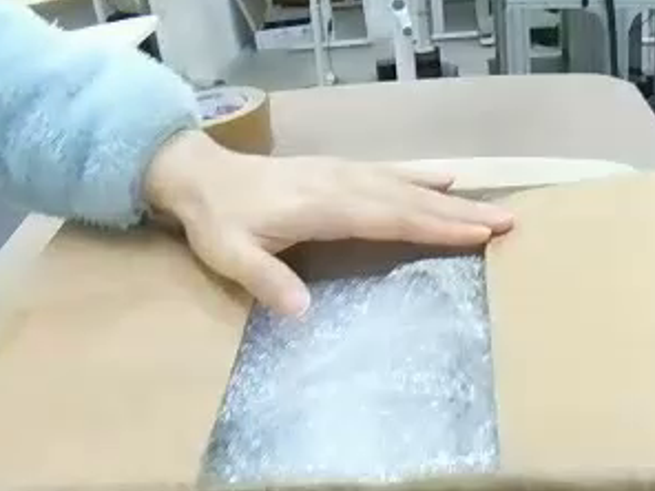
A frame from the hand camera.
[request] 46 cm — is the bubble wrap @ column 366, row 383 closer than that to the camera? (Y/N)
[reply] Y.
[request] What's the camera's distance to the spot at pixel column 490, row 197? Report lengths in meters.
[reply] 0.403 m.
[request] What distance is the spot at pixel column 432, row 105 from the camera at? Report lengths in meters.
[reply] 0.813 m.
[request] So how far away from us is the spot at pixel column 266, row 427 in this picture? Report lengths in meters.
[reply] 0.289 m.
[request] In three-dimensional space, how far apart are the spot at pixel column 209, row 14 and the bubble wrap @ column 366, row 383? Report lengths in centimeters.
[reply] 370.8 cm.
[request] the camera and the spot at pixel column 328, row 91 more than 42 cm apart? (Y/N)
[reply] Y.
